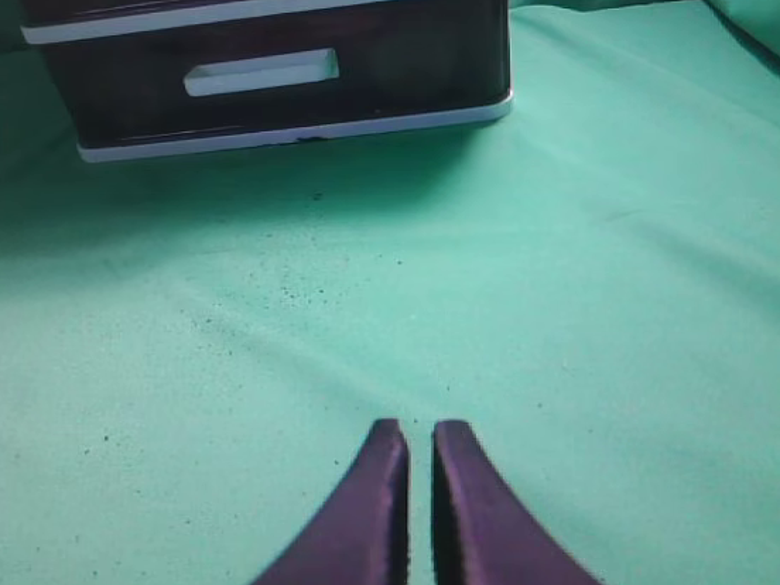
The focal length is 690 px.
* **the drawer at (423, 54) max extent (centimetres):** 32.1
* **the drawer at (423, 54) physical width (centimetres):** 7.6
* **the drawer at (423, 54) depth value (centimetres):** 46.6
